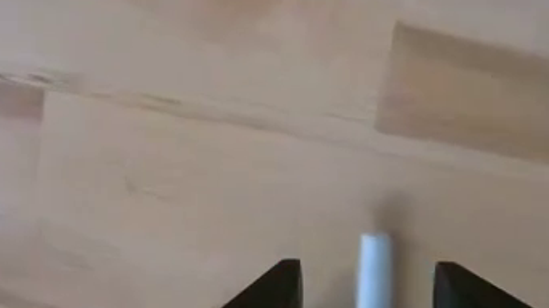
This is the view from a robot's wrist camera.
Quick one: depth of the point at 533,146 (cm)? Just the number. 13.5
Estimate the depth separation of the point at 37,262 relative to the point at 532,230. Report lengths in cm. Just the number. 7.8
The point at 410,108 and the point at 145,114: which is further from the camera? point at 145,114
